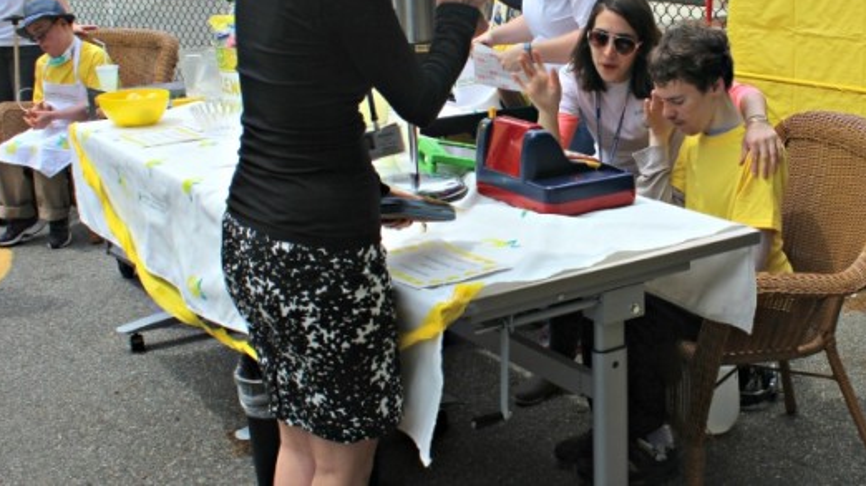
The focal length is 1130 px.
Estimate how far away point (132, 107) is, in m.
4.156
